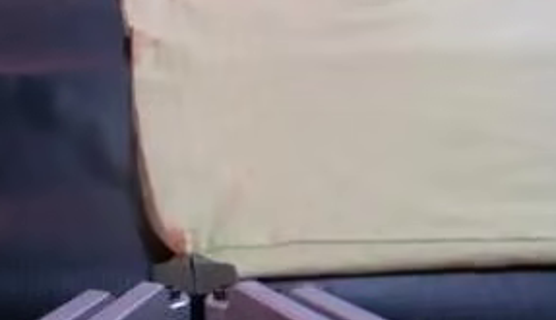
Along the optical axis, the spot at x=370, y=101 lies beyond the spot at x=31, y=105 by 7.0cm.
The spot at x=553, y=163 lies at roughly 36.0cm from the camera.
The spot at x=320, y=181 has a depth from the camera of 30.6cm.
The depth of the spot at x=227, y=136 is 31.5cm.
